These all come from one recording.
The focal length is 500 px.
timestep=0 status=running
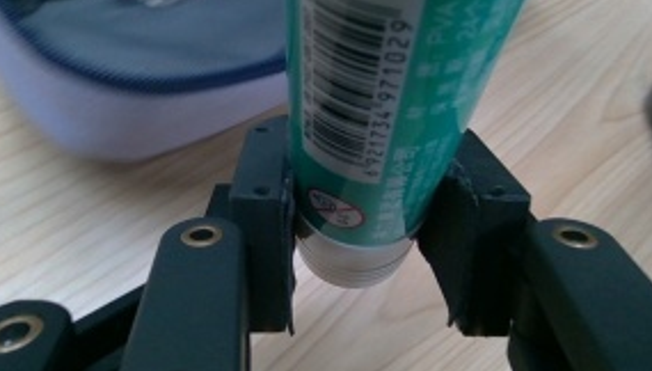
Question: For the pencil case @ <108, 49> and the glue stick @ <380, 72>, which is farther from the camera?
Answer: the pencil case

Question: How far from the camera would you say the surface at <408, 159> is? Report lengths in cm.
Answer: approx. 6.8 cm

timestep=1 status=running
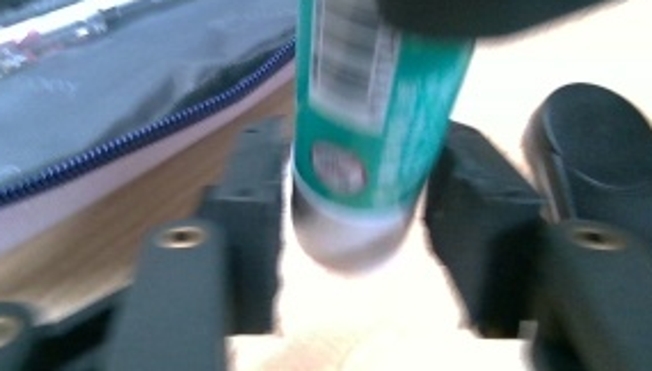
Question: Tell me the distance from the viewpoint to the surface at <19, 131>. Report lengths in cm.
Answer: approx. 15.0 cm

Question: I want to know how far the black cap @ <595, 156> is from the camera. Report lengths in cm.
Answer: approx. 18.3 cm

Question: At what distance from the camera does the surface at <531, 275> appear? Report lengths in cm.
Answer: approx. 7.8 cm

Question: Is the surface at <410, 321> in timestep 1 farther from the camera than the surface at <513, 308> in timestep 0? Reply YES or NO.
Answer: YES

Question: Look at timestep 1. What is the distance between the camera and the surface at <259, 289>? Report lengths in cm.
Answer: approx. 8.1 cm

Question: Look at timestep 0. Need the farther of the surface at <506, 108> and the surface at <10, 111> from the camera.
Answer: the surface at <506, 108>

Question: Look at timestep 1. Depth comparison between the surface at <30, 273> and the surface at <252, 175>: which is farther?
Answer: the surface at <30, 273>

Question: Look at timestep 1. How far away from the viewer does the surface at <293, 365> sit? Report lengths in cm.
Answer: approx. 14.6 cm

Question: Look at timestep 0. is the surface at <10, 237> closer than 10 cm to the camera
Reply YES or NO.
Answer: NO

